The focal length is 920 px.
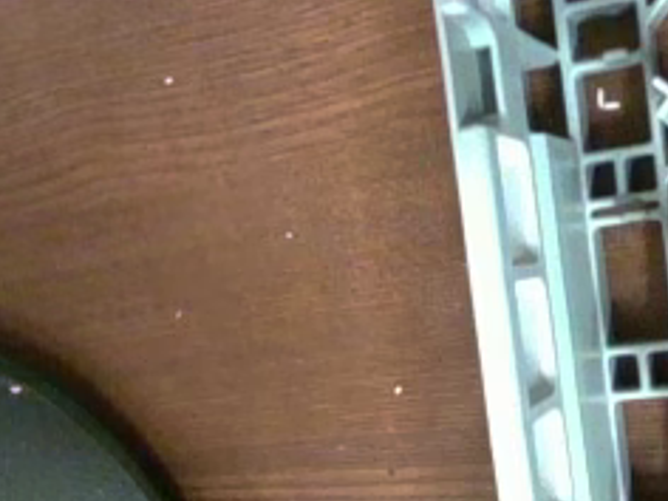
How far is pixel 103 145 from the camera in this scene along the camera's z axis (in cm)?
43.1

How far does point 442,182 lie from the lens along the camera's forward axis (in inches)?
13.91

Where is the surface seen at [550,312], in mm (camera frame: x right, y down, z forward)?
(62, 18, 257)

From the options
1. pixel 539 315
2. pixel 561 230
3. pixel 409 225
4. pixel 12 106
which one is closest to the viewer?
pixel 539 315

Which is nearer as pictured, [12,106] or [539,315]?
[539,315]

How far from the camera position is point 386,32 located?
14.30 inches

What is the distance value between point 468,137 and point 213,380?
0.674 feet

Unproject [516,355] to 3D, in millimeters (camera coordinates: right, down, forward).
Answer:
(49, 28, 239)

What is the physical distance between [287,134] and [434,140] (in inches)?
2.54

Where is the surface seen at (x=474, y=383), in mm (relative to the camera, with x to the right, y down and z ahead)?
(55, 51, 350)

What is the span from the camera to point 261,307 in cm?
39.5

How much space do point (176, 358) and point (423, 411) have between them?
118 mm

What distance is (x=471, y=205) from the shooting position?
243 millimetres

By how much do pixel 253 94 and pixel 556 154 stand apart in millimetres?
143

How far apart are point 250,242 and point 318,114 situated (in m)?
0.061

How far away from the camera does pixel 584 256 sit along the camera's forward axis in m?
0.314

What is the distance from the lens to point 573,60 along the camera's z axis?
315 mm

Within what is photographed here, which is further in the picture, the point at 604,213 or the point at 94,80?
the point at 94,80

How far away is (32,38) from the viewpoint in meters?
0.447

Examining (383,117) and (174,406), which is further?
(174,406)

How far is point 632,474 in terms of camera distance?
0.321 m

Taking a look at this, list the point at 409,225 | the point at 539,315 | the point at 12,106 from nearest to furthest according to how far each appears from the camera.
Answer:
the point at 539,315, the point at 409,225, the point at 12,106

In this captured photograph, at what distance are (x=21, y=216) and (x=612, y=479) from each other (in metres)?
0.295
